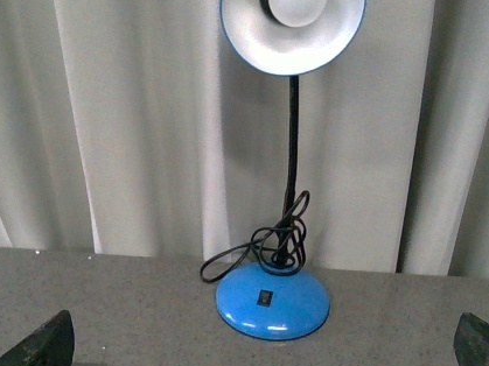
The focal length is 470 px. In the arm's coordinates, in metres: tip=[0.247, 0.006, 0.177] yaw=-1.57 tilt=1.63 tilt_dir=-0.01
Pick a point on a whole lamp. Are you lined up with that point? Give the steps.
Whole lamp: at (273, 297)
Going straight down, the gripper lands: below the image
Offset right in the image ≈ 0.052 m
Offset up in the image ≈ 0.363 m
Image right, in the arm's axes = (cos(yaw), sin(yaw)) = (cos(-1.57), sin(-1.57)) = (0.001, -1.000)
Image up, in the arm's axes = (-sin(yaw), cos(yaw)) = (1.000, 0.001)
Move = offset right × image right + offset up × image up = 0.052 × (0.001, -1.000) + 0.363 × (1.000, 0.001) = (0.363, -0.052) m
Goal = tip + move = (0.247, 0.006) + (0.363, -0.052) = (0.610, -0.046) m
Distance to move = √(0.363² + (-0.052)²) = 0.367 m
Lined up (within 0.02 m)? 0.367 ≥ 0.02, so no
